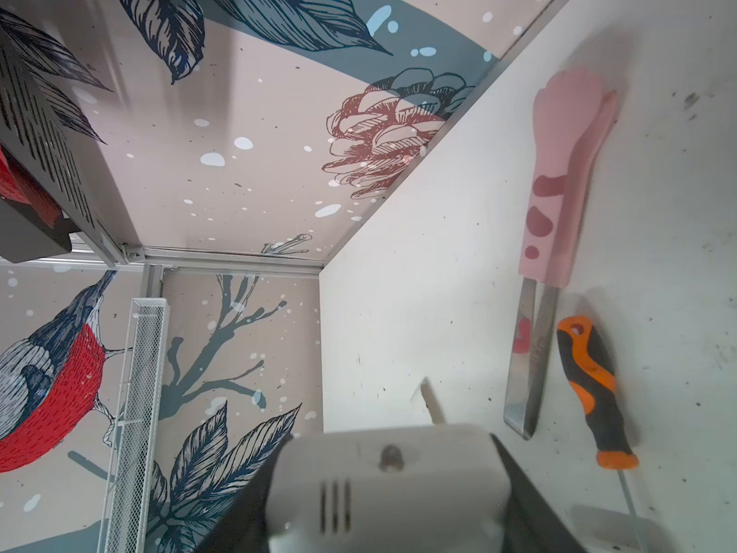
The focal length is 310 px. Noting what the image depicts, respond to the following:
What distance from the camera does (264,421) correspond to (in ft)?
2.405

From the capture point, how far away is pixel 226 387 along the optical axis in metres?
0.722

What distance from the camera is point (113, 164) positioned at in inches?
17.92

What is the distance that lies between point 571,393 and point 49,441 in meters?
0.832

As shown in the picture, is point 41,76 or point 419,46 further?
point 41,76

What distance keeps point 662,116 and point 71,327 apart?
35.49 inches

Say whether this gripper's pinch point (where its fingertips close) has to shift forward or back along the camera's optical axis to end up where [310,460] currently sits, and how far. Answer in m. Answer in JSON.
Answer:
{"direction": "back", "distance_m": 0.025}

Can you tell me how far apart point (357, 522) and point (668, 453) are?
0.190 meters

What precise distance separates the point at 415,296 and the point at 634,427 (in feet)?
0.807

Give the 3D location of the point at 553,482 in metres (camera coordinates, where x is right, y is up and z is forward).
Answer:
(0.133, -0.138, 0.214)

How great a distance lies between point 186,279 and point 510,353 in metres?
0.722

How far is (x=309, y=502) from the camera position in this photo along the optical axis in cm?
6.5

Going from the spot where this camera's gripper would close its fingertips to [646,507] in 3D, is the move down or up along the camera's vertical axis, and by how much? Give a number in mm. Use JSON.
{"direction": "down", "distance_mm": 71}

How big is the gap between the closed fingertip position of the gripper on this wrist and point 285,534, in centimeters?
3.7

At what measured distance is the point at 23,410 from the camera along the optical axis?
23.50 inches

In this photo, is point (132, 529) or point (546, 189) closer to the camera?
point (546, 189)

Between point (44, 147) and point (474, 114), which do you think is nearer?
point (44, 147)

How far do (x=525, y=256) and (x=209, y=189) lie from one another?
0.495 m

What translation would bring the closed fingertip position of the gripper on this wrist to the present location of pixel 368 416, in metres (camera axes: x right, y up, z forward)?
(-0.003, -0.160, 0.404)

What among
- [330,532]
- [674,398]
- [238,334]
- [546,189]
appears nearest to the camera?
[330,532]

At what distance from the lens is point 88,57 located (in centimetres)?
31.2

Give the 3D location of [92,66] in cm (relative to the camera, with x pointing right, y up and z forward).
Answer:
(-26.8, 19.2, 32.0)

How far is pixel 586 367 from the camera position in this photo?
17.4cm

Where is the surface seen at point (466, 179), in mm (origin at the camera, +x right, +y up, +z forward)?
(101, 92, 308)

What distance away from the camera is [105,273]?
686 mm

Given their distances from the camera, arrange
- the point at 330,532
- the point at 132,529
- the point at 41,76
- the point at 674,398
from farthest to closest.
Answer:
the point at 132,529
the point at 41,76
the point at 674,398
the point at 330,532

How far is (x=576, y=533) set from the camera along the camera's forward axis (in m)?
0.197
